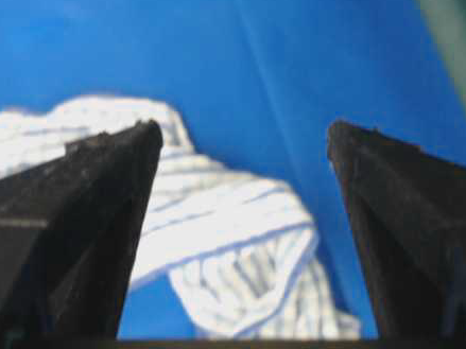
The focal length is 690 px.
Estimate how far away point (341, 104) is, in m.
0.546
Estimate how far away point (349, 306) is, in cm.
48.5
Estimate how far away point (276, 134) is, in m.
0.529
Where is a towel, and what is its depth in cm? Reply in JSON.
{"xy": [220, 233], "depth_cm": 46.1}
